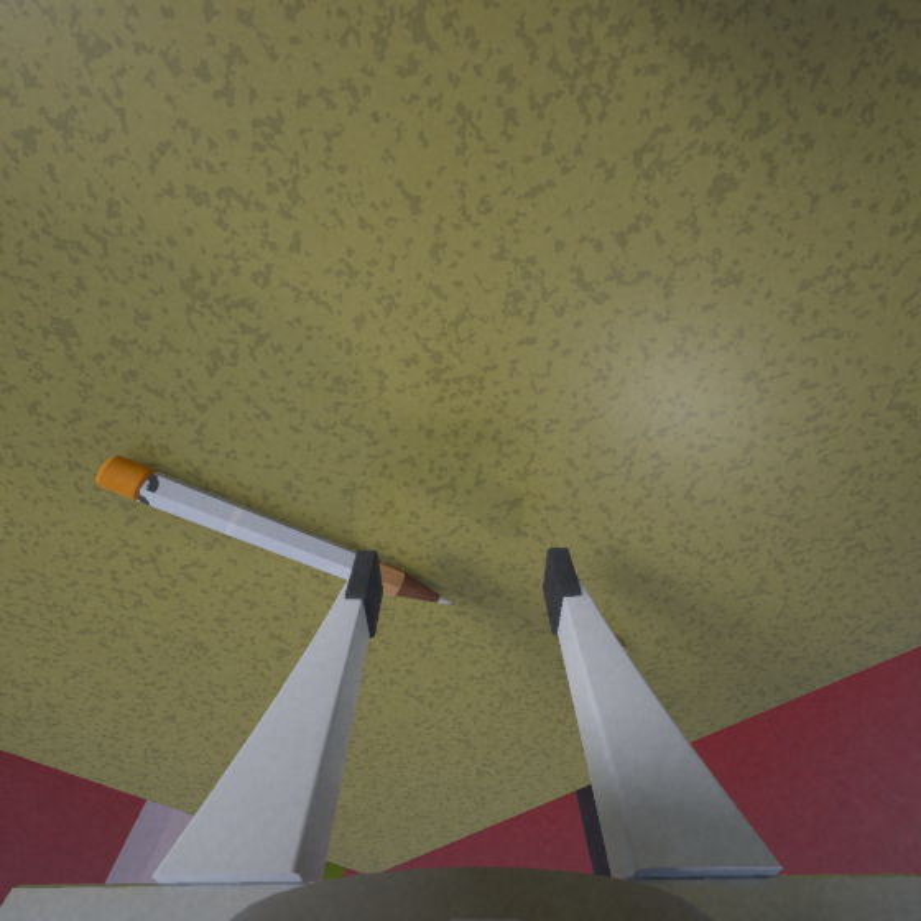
In the direction the gripper is pointing, how far off is the pencil?

0.7 cm

Check: the pencil lies to the left of the end effector? (Y/N)

Y

I want to know the distance between the gripper fingertips and the spot at pixel (x=418, y=691).

8.6 cm

how far sideways is the spot at pixel (x=740, y=33) from the tool tip

Right: 5.0 cm

How big is the sideways gap from the hand to the spot at pixel (x=313, y=231), and which way?

Left: 3.2 cm

